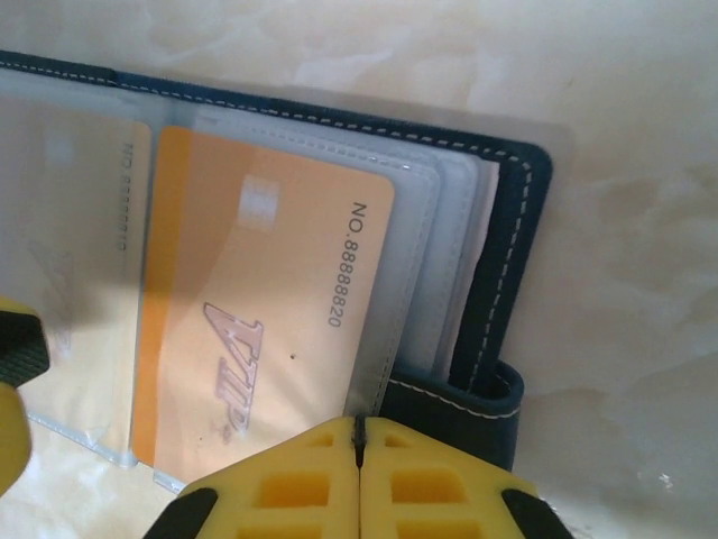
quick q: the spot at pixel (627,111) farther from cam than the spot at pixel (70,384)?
No

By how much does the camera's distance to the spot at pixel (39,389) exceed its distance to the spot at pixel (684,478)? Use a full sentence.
Along the optical axis, the spot at pixel (39,389) is offset behind the spot at pixel (684,478) by 44 millimetres.

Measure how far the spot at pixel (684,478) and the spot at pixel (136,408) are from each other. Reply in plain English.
Straight-line distance, the spot at pixel (684,478) to the spot at pixel (136,408): 122 millimetres.

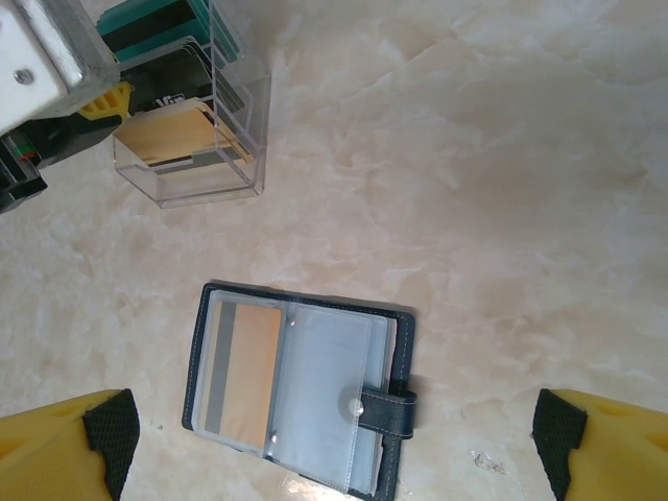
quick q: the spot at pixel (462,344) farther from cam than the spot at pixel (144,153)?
No

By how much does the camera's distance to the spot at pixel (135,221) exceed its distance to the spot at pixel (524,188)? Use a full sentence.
Along the optical axis, the spot at pixel (135,221) is offset behind the spot at pixel (524,188) by 141 millimetres.

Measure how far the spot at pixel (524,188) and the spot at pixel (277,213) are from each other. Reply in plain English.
Straight-line distance, the spot at pixel (524,188) to the spot at pixel (277,213): 156 millimetres.

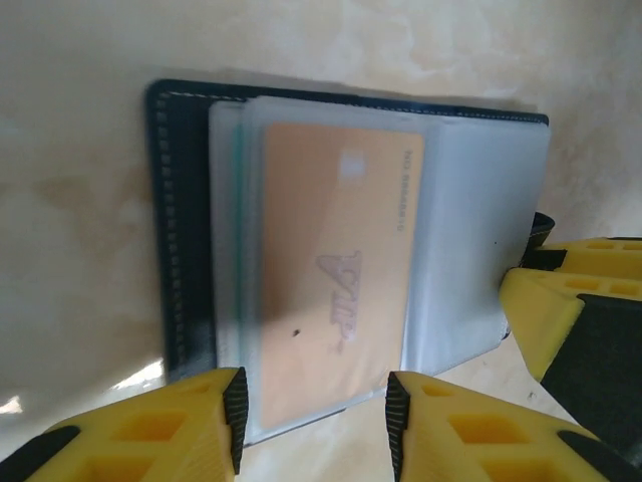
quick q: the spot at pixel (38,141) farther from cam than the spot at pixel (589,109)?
No

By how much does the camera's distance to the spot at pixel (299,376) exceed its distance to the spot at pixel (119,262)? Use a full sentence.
Along the optical axis, the spot at pixel (299,376) is offset behind the spot at pixel (119,262) by 24 millimetres.

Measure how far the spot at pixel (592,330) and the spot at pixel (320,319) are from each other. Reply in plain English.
Straight-line distance, the spot at pixel (592,330) to the spot at pixel (320,319): 91 millimetres.

